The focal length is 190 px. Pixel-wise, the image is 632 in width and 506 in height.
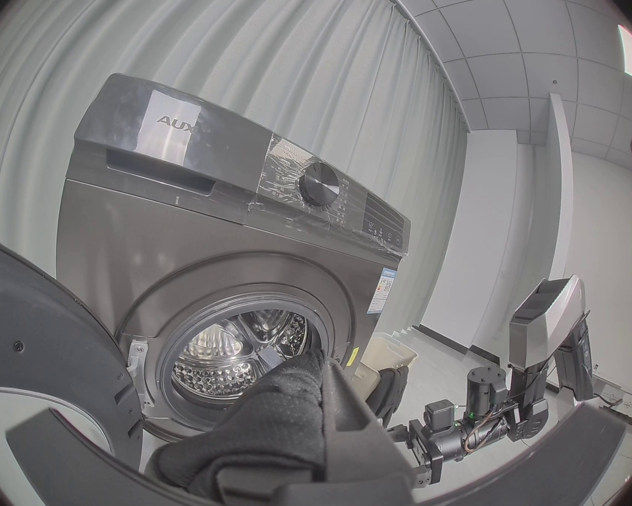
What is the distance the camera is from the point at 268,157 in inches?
8.52

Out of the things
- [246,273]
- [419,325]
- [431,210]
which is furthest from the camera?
[419,325]

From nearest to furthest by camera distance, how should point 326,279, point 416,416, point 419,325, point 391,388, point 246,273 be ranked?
point 246,273 → point 326,279 → point 391,388 → point 416,416 → point 419,325

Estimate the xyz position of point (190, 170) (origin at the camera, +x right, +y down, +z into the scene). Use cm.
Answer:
(-12.6, -8.4, 16.5)

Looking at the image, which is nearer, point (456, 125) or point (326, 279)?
point (326, 279)

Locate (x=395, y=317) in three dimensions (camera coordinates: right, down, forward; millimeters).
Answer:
(786, 635, 1775)

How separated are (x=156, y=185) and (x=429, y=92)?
7.244 ft

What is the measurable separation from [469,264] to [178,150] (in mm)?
2658

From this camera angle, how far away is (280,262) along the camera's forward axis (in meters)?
0.27

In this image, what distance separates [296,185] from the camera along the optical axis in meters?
0.24

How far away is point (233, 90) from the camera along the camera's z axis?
562mm

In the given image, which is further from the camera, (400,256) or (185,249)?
(400,256)

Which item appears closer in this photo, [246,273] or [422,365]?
[246,273]

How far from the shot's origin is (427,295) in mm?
2131

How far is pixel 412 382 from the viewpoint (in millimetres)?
1110

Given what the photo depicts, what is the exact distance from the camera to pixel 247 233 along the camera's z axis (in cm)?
22.7

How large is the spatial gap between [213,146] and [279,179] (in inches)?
3.38

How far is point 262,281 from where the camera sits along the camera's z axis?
0.881 ft

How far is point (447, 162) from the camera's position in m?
1.74

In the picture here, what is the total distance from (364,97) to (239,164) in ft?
3.76

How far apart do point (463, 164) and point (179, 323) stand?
3.21 metres

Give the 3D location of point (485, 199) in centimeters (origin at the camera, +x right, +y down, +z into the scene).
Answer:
(211.6, -66.6, 189.5)

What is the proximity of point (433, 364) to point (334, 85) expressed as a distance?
2.20 m
